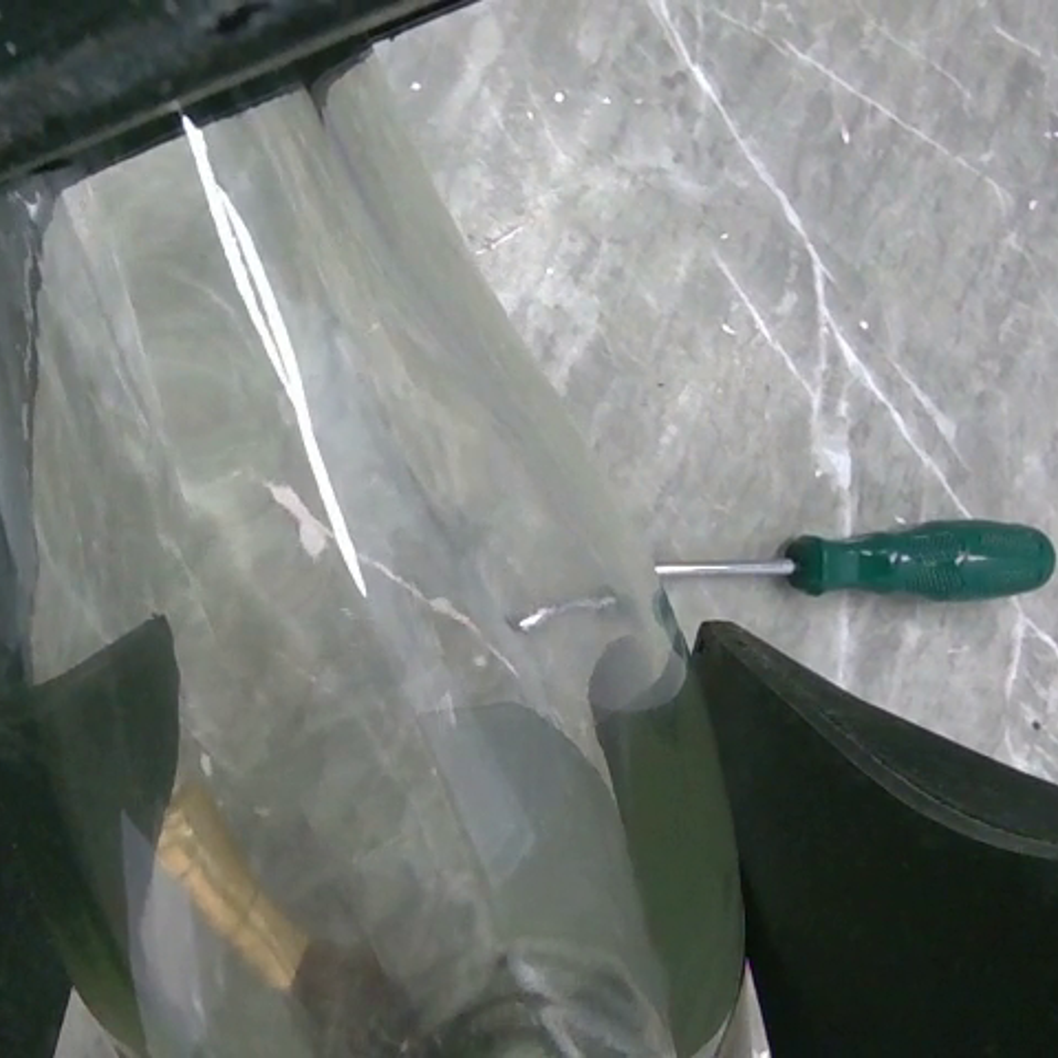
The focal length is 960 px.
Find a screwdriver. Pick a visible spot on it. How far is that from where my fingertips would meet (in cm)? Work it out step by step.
Where the fingertips would meet: at (416, 645), depth ≈ 14.9 cm
Screwdriver: at (970, 560), depth ≈ 30.6 cm
Ahead = object depth - fingertip depth = 30.6 - 14.9 = 15.7 cm
Right of the fingertips ≈ 17.2 cm
Down from the fingertips ≈ -0.7 cm
Total distance = sqrt(ahead^2 + right^2 + down^2) = sqrt(15.7^2 + 17.2^2 + (-0.7)^2) = 23.3 cm
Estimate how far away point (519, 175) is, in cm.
29.3
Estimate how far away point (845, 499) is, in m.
0.322
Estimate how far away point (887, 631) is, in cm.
32.8
